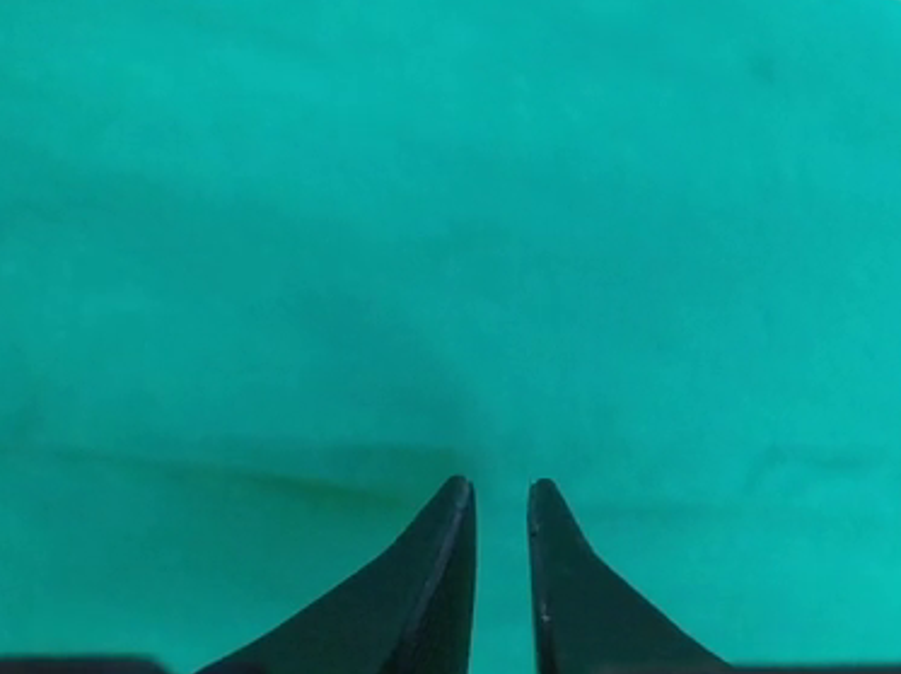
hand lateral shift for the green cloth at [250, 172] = 42 millimeters to the left
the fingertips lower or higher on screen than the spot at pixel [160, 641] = higher
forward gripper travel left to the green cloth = 47 millimeters
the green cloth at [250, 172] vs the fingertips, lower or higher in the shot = higher
